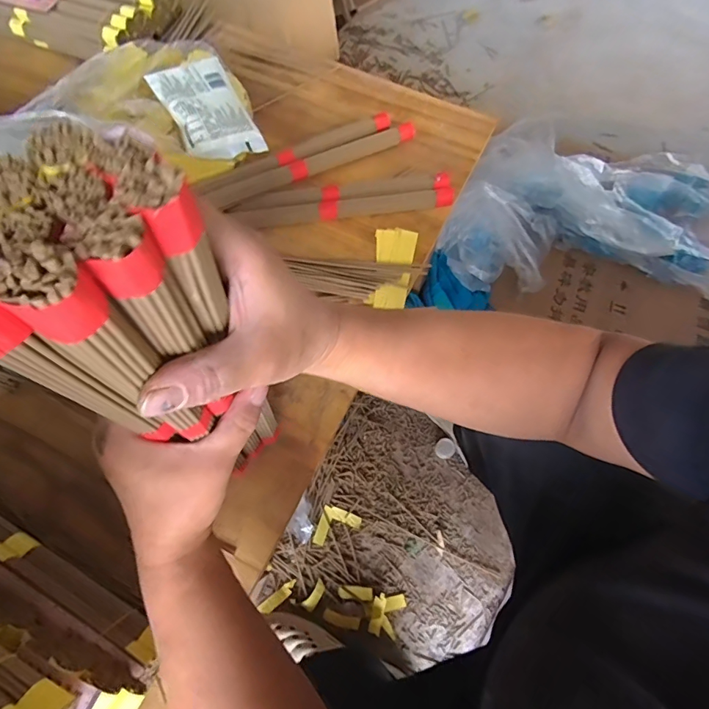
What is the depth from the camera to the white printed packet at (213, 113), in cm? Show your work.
Edges: (180, 64), (234, 159)
Physical span parallel to the image plane ≈ 13.6 cm
Span in the image = √((234 - 180)² + (159 - 64)²) = 109 px
Focal length ≈ 430 px
Distance from the camera = focal length × physical span / span in the image = 430 × 13.6 / 109 = 53.7 cm
